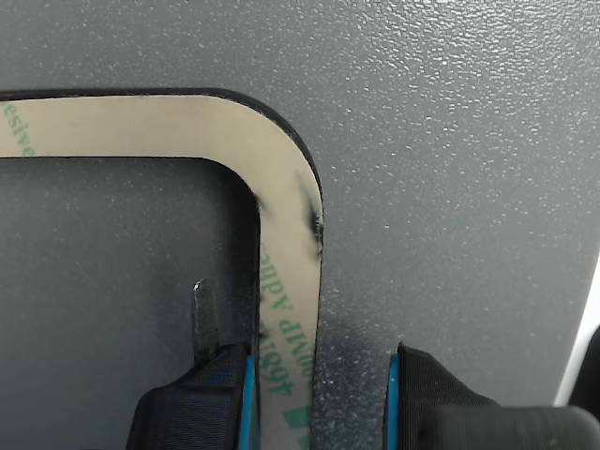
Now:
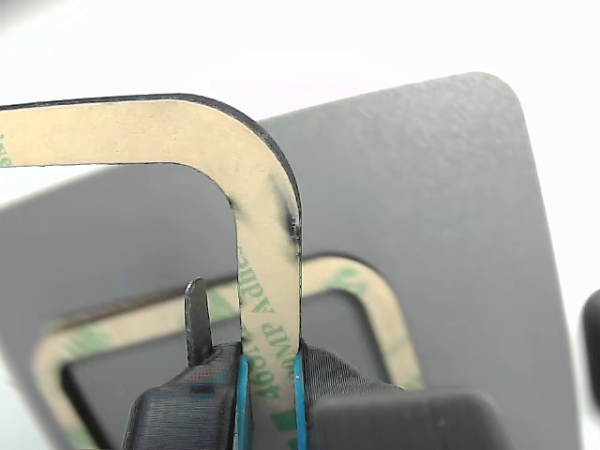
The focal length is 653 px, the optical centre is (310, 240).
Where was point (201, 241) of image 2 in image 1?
[36, 28]
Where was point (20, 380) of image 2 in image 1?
out of view
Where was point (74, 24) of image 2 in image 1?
out of view
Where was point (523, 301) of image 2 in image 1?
[526, 298]
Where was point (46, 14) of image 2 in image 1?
out of view
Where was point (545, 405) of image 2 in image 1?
out of view
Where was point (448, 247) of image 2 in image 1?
[443, 164]
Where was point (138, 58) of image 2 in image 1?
out of view
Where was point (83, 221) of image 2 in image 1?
out of view
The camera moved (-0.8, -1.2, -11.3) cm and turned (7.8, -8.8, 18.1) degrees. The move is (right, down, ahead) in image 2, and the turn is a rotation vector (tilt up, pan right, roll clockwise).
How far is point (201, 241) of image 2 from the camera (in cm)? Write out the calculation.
Match in image 1: (36, 28)
Lens distortion: too large to triangulate
Depth by eye ≈ 24.9 cm
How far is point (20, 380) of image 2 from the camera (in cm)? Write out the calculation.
Match in image 1: out of view, so can't triangulate
Depth by eye ≈ 27.6 cm
